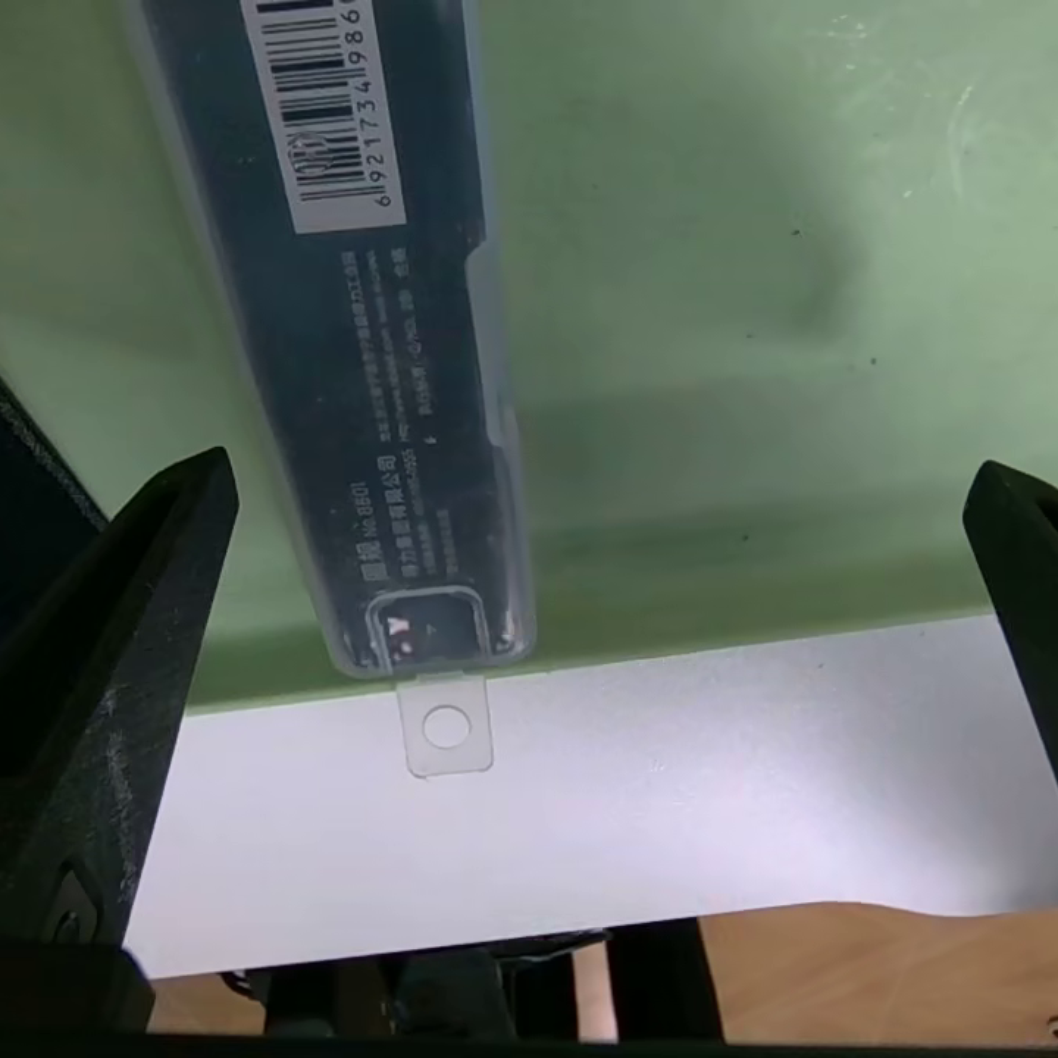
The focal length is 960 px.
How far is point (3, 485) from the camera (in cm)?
13.8
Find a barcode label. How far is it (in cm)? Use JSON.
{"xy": [348, 185], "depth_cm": 10.8}
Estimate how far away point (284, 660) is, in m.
0.174
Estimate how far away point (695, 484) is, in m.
0.163
